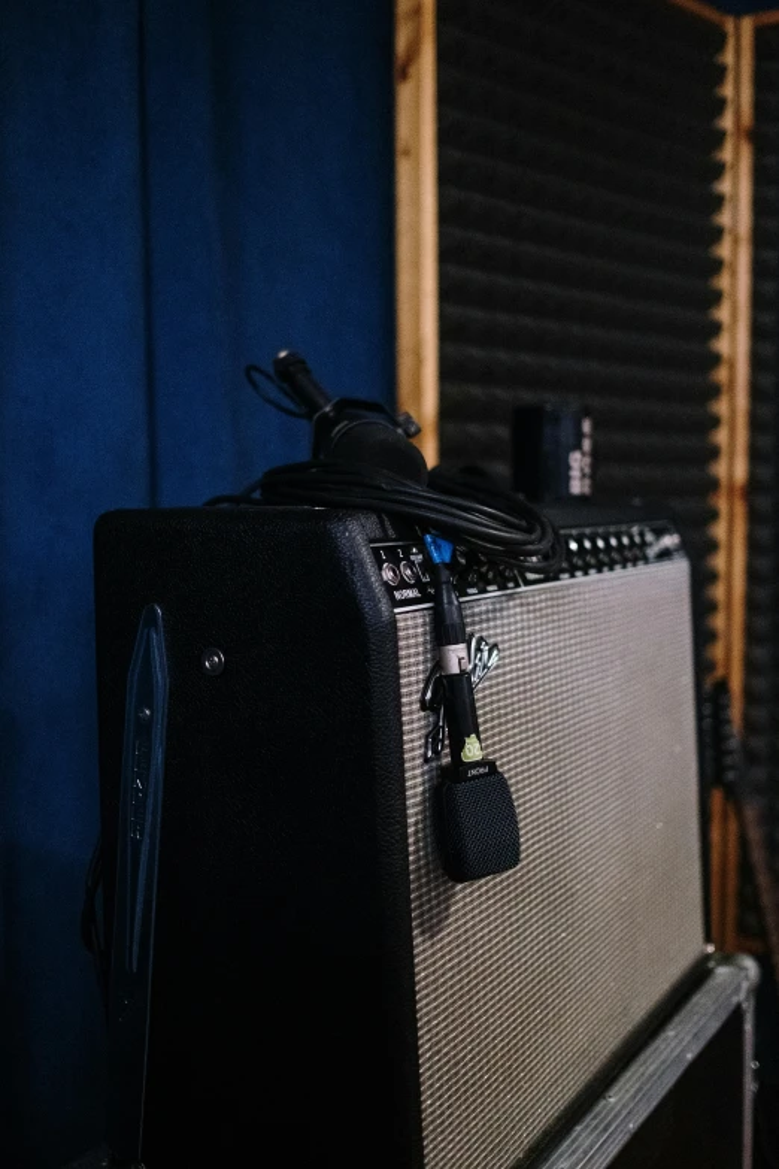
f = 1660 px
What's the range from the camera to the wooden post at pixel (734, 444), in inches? 94.0 in
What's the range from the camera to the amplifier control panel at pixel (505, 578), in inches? 52.4 in
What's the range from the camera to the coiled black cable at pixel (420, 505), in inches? 48.6 in
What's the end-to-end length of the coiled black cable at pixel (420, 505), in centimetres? 27.4 cm
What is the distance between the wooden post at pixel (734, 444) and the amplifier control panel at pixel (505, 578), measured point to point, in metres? 1.149 m
